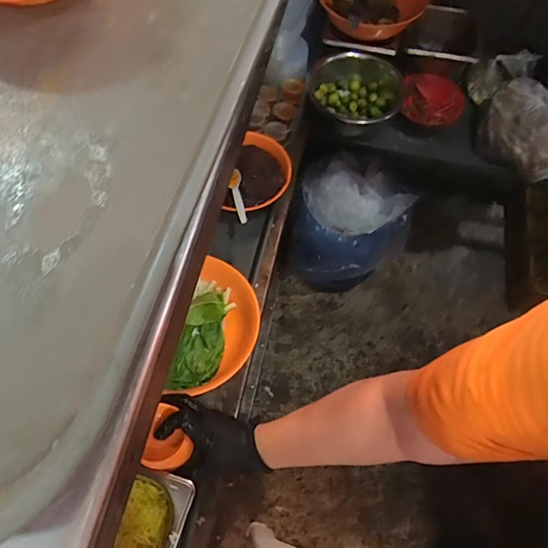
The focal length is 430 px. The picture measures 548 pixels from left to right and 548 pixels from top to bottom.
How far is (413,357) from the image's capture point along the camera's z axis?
45.21 inches

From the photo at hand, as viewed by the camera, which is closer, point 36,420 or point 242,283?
point 36,420

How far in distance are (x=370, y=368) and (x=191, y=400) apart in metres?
0.69

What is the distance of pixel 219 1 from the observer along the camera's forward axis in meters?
0.24

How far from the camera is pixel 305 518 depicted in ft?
3.37

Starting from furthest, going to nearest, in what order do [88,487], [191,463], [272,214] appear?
1. [272,214]
2. [191,463]
3. [88,487]

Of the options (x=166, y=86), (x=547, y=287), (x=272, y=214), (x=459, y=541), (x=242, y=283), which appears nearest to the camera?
(x=166, y=86)

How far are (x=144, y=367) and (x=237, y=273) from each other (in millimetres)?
493

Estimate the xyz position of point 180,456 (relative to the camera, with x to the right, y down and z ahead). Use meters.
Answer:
(-0.111, 0.216, 0.512)

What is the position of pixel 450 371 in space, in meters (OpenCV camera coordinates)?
(0.149, 0.082, 0.364)

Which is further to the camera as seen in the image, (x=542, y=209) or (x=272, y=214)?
(x=542, y=209)

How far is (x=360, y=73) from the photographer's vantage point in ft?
3.05

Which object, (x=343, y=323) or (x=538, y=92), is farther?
(x=343, y=323)

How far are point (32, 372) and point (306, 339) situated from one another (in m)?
1.10

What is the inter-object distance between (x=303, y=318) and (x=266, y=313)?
0.11 metres

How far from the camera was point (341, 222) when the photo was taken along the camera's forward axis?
1030 millimetres

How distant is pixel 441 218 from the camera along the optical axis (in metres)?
1.33

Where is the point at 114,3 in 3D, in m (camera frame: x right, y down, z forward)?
(-0.090, -0.152, 0.243)

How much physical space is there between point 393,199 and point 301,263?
26.8cm

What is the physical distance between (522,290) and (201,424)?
1.07m

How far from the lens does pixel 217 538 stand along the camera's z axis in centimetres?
98.0

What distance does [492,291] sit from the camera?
4.023 ft

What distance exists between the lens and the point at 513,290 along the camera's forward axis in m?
1.23
